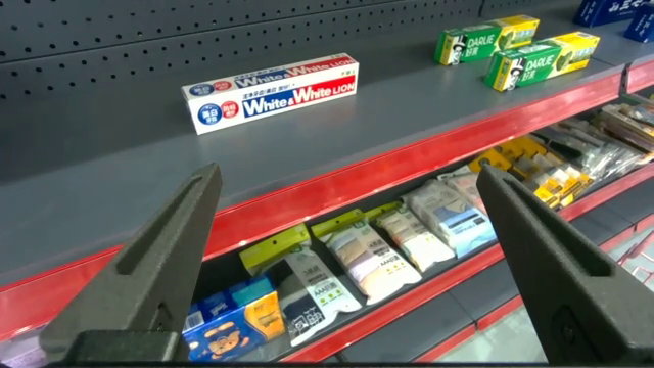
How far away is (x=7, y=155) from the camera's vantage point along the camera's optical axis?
0.363 meters

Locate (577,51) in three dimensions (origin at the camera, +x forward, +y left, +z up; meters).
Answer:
(0.493, -0.372, 0.212)

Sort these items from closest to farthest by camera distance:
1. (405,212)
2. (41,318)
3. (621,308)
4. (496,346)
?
(621,308) → (41,318) → (405,212) → (496,346)

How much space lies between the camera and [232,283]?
74.8 centimetres

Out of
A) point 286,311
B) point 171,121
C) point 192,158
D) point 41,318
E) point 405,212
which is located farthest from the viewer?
point 405,212

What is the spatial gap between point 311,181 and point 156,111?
0.242 m

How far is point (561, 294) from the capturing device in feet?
0.282

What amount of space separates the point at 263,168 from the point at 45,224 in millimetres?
198

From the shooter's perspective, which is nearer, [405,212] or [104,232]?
[104,232]

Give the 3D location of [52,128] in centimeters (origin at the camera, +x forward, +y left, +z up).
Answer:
(40.1, 33.8, 8.0)

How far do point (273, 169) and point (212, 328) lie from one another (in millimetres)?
331

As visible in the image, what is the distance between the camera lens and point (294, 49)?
22.51 inches

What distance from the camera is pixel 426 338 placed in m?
1.057

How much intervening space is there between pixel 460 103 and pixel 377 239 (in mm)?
417

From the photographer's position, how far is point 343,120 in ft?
1.331

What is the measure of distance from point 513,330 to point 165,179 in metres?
1.296

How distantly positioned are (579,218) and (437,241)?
39.47 inches

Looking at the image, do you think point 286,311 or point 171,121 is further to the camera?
point 286,311

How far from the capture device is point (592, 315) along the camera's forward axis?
0.247 ft

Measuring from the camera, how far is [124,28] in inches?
17.49

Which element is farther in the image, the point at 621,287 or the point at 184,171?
the point at 184,171

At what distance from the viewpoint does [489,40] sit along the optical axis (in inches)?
20.97

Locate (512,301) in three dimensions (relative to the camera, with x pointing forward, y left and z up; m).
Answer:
(1.156, -0.639, -0.376)
